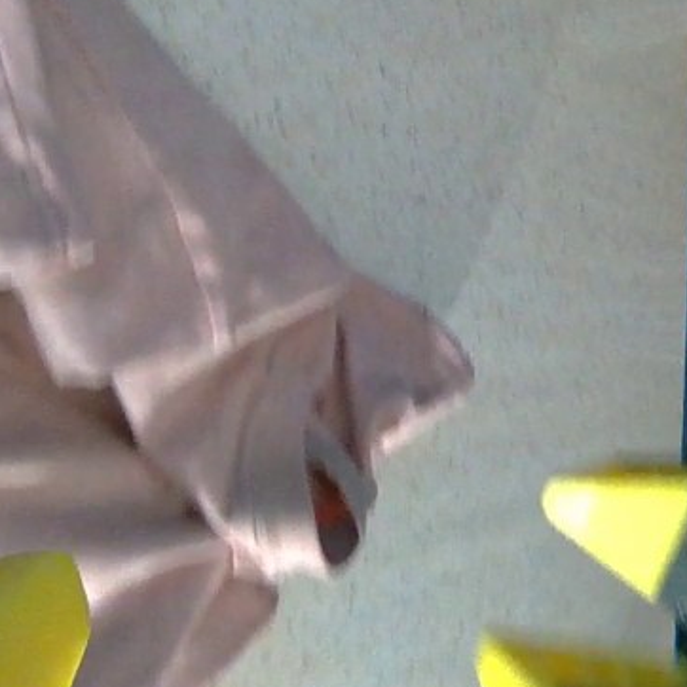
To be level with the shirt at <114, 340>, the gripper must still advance 13.8 cm.
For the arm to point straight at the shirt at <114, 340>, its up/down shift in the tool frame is 4.1 cm down.
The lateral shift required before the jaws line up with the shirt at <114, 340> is 10.7 cm left.
